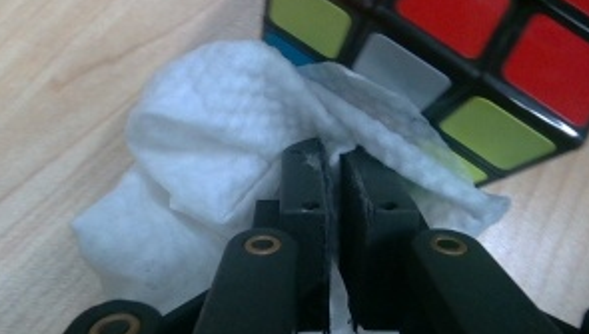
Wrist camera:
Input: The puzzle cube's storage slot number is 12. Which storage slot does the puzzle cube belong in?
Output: Slot number 12.
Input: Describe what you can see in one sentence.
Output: The black fingers of a gripper are at a crumpled white wipe on a light wood-grain surface, with a colourful puzzle cube just behind it.
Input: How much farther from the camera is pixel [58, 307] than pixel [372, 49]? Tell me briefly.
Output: 2.5 centimetres farther.
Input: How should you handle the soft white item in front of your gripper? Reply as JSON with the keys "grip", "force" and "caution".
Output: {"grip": "pinch a fold of the material between the fingertips", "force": "light but firm enough to stop it slipping", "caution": "lift slowly so it does not tear or drag the object next to it"}
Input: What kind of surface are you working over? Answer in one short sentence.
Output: It is a light-coloured surface with a wood grain.
